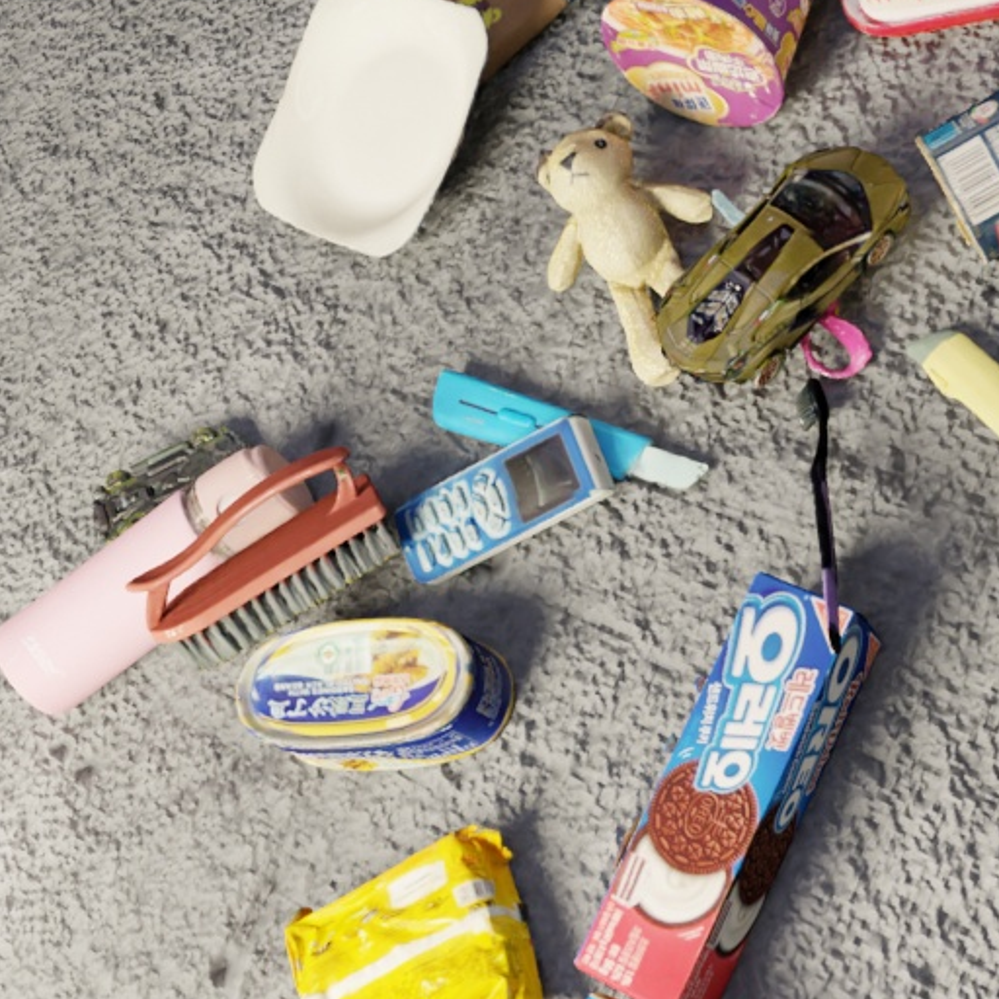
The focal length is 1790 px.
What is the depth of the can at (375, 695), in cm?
96.1
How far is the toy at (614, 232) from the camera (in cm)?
99.0
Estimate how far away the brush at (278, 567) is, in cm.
98.2
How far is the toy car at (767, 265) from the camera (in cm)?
92.8
